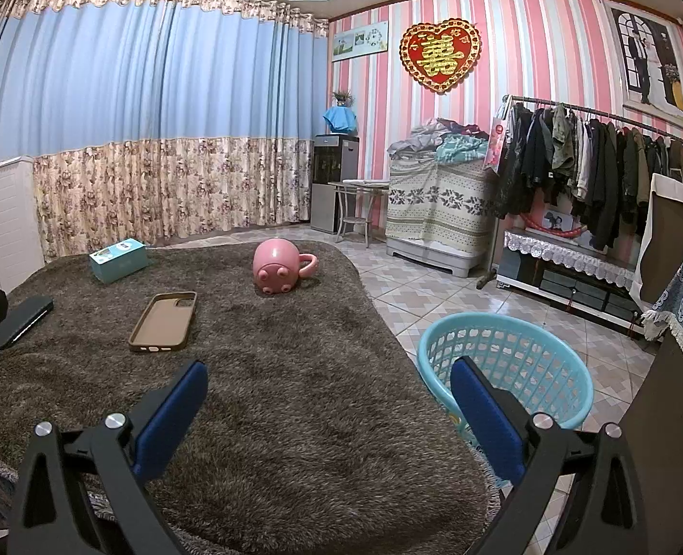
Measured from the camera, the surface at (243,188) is 2.70 m away.
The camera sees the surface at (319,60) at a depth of 2.73 m.
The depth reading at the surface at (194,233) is 2.52 m.
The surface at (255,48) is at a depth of 2.19 m.
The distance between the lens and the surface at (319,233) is 2.96 m.
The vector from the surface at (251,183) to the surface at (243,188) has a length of 0.10 m.
